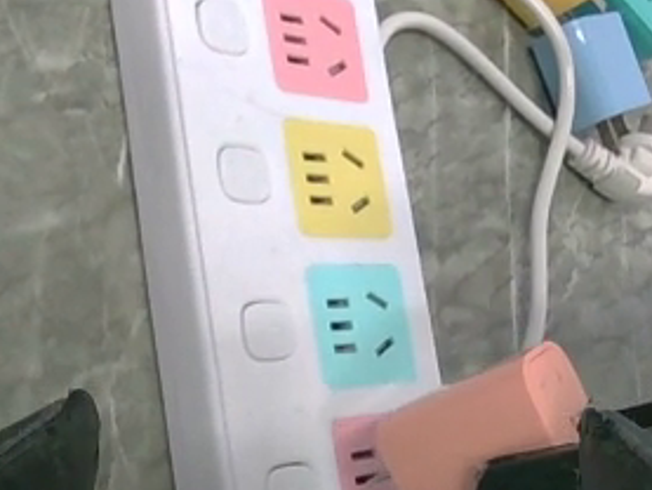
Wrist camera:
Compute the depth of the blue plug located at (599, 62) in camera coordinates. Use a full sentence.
From where the picture was taken, the blue plug located at (599, 62) is about 0.37 m away.
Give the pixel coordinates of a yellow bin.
I don't see a yellow bin.
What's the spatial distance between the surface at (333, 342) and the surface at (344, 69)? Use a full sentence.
The distance of the surface at (333, 342) from the surface at (344, 69) is about 0.08 m.
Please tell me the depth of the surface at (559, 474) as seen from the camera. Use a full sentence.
From where the picture was taken, the surface at (559, 474) is about 0.18 m away.
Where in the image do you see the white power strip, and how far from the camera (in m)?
(175, 215), 0.24 m
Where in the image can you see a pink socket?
(363, 481)
